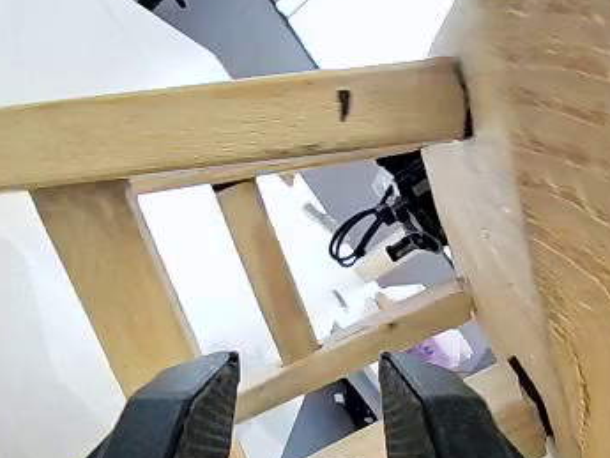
Could you figure out which of the surface at 549,22 and the surface at 435,419 is farther away?
(a) the surface at 549,22
(b) the surface at 435,419
(a) the surface at 549,22
Could you figure out which of the leg at 112,144 and the surface at 170,299 is farther away?
(a) the surface at 170,299
(b) the leg at 112,144
(a) the surface at 170,299
Could you figure out which of the surface at 170,453 and the surface at 587,197 is farther away?
(a) the surface at 170,453
(b) the surface at 587,197
(b) the surface at 587,197
Work out how far the surface at 545,76 is from the camera's viewpoint.
(a) 38.7 centimetres
(b) 10.1 centimetres
(c) 5.2 centimetres
(d) 19.8 centimetres
(b) 10.1 centimetres
Between the leg at 112,144 and the surface at 545,76, how far is it?
(a) 5.0 centimetres
(b) 8.4 centimetres
(b) 8.4 centimetres
